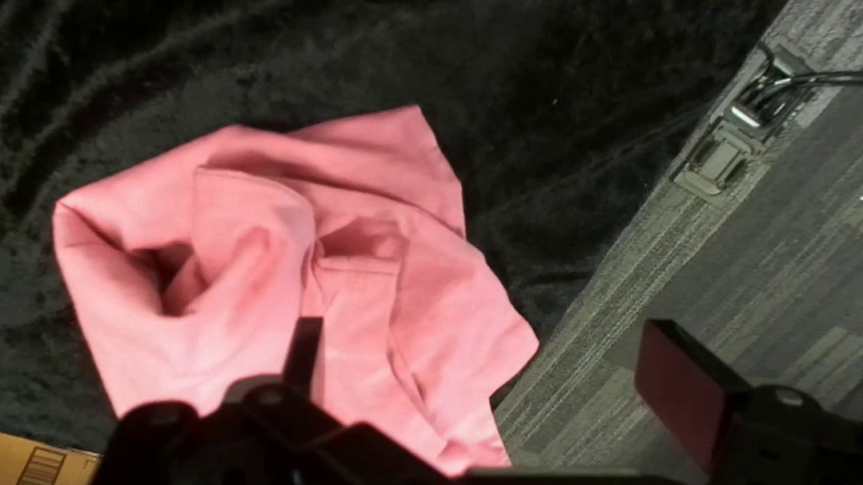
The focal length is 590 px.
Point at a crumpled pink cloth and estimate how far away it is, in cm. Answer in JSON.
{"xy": [355, 302], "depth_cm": 22.0}
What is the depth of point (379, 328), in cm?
23.0
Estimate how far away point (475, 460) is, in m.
0.302
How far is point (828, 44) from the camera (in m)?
1.130
